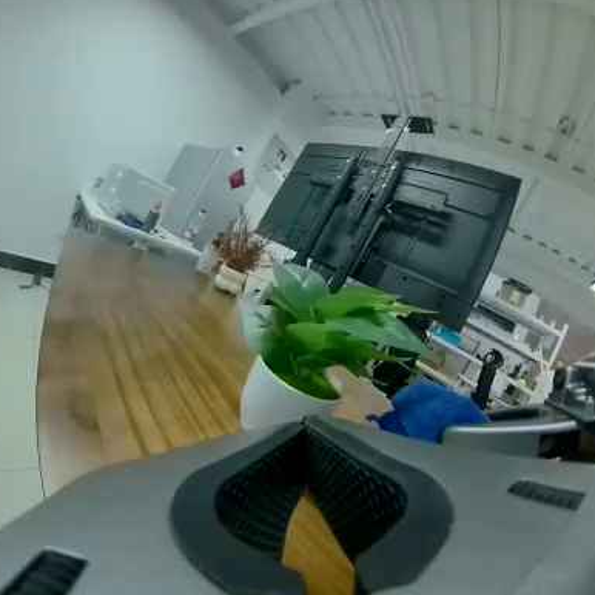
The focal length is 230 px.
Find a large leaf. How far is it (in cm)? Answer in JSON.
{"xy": [299, 287], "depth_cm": 21.7}
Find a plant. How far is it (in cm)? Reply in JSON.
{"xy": [241, 250], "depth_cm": 72.3}
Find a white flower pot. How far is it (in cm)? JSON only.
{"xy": [268, 403], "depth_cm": 19.3}
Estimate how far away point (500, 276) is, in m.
2.831
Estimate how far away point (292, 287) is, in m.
0.216
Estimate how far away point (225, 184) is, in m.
1.610
